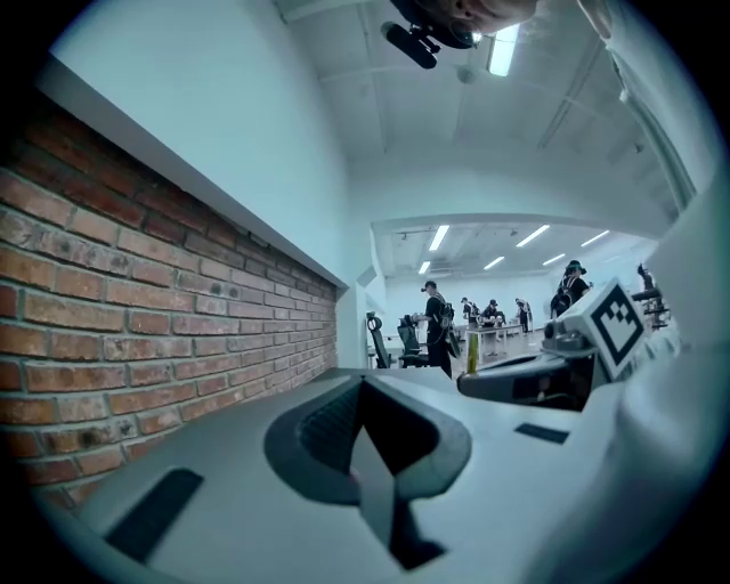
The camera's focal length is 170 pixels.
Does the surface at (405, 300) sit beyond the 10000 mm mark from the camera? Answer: no
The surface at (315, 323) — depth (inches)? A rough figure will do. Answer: 43
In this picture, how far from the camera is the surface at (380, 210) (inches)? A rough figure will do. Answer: 65
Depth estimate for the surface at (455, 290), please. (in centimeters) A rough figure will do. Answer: 459
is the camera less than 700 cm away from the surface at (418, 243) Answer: yes
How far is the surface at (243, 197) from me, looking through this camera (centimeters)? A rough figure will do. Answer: 40
